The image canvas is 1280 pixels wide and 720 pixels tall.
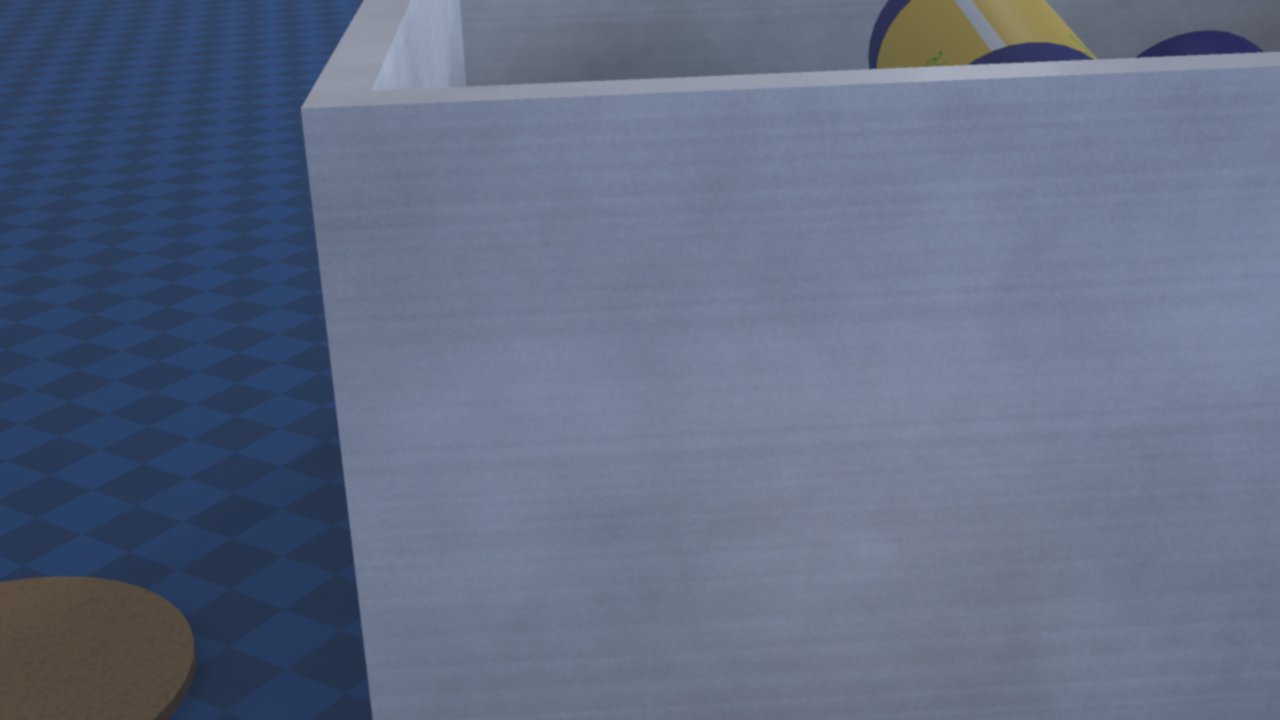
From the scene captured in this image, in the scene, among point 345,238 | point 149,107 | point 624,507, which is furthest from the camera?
point 149,107

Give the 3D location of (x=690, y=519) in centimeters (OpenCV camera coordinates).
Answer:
(1.0, 3.2, 31.5)

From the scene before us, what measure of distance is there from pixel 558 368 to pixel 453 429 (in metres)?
0.02

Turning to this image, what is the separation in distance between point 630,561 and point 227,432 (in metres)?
0.28

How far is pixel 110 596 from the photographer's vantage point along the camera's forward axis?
0.45 metres

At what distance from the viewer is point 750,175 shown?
28.7 centimetres

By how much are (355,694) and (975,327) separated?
0.20m

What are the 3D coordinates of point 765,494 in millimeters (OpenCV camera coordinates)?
(25, 27, 314)

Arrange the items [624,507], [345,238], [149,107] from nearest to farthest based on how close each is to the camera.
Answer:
[345,238], [624,507], [149,107]

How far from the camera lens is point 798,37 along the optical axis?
0.57 meters

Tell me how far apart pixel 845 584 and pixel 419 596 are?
87mm

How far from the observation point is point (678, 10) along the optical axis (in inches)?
22.14

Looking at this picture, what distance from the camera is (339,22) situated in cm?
124.2

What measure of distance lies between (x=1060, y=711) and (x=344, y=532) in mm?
234

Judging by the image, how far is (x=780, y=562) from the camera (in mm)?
320

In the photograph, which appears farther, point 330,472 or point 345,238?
point 330,472

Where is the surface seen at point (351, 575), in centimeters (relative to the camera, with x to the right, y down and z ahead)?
(-8.5, 6.3, 46.0)

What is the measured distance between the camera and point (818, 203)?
290 millimetres

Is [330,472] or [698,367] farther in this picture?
[330,472]

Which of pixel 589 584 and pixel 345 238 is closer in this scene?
pixel 345 238

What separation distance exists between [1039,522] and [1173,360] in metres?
0.04

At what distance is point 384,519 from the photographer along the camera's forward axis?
1.021 feet

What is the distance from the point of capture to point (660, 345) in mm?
300
